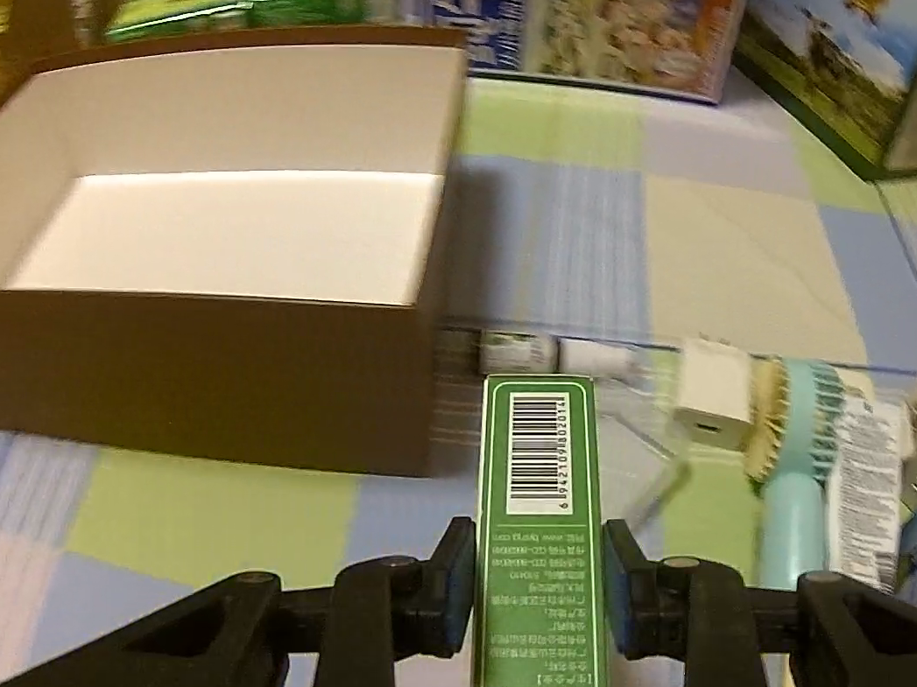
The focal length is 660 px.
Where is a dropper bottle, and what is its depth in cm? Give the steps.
Position in the image: (532, 353)
Opposite edges: (480, 351), (639, 359)
Size in pixels = √((639 - 480)² + (359 - 351)²) = 159 px
Physical size ≈ 8.7 cm
Distance from the camera = focal length · physical size / size in pixels = 660 · 8.7 / 159 = 36.1 cm
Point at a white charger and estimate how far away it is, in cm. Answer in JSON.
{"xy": [712, 396], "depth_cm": 32.9}
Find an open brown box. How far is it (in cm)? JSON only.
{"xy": [208, 379], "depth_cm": 24.9}
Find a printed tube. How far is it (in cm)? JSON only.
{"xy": [865, 493], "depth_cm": 29.0}
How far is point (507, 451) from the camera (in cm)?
15.3
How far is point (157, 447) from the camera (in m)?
0.294
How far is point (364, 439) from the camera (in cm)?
28.4
